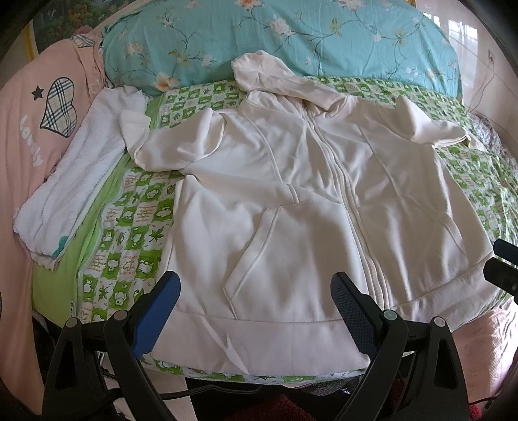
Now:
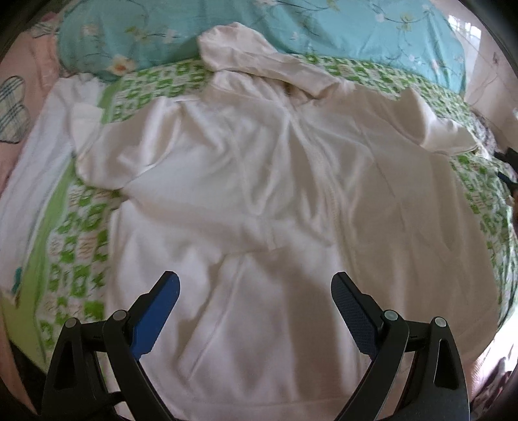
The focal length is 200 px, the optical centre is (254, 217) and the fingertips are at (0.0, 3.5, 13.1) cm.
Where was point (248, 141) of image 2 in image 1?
[277, 142]
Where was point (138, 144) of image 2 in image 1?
[194, 140]
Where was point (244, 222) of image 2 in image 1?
[278, 185]
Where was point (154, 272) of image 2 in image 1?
[212, 220]
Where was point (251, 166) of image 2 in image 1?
[280, 157]
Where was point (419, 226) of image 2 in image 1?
[408, 193]
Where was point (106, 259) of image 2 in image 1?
[166, 218]
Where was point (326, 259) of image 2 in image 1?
[336, 208]
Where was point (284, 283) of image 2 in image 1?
[307, 222]
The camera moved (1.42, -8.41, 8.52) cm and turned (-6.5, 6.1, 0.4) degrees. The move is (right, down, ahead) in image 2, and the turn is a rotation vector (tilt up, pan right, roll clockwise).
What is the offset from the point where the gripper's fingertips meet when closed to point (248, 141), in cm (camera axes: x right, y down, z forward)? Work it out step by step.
Same point in image 1: (277, 142)
Lens distortion: too large to triangulate
Depth ≈ 27.2 cm
Right of the camera ≈ -0.9 cm
Down from the camera ≈ -10.8 cm
From the fingertips = (right, down, depth) - fingertips = (-0.9, -10.8, 27.2) - (0.0, 3.5, 13.1) = (-0.9, -14.3, 14.1) cm
Would closing now pinch that exact spot? no
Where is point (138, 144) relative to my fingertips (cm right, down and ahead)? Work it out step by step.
Same point in image 1: (194, 140)
Lens distortion: too large to triangulate
Depth ≈ 25.3 cm
Right of the camera ≈ -17.7 cm
Down from the camera ≈ -11.2 cm
From the fingertips = (right, down, depth) - fingertips = (-17.7, -11.2, 25.3) - (0.0, 3.5, 13.1) = (-17.7, -14.7, 12.2) cm
Would closing now pinch that exact spot? no
